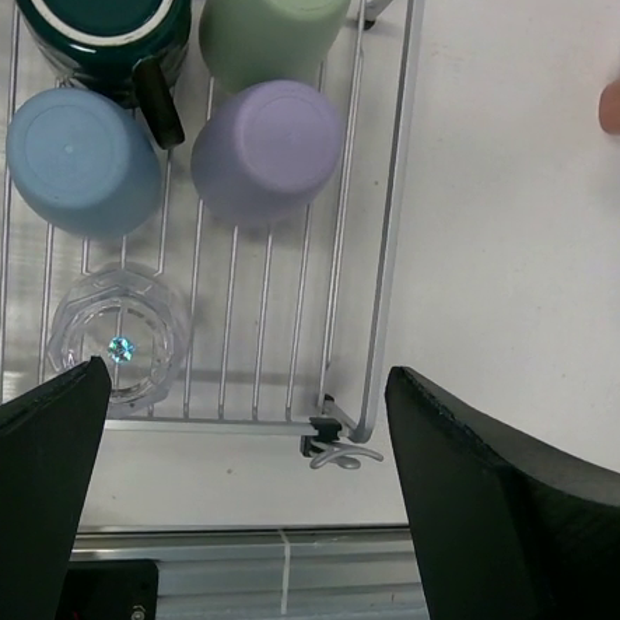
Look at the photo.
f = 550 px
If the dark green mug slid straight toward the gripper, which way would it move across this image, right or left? right
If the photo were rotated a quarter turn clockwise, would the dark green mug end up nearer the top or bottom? top
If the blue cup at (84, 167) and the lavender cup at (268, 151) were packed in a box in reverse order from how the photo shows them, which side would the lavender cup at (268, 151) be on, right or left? left
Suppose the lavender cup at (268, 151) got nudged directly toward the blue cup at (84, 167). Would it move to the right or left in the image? left
